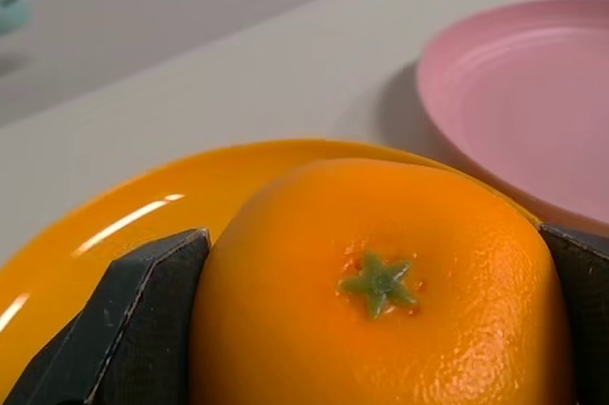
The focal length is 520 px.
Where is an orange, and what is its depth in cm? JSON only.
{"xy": [382, 342], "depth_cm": 7.4}
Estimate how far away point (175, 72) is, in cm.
33.3
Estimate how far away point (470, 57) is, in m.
0.293
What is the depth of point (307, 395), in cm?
7.0
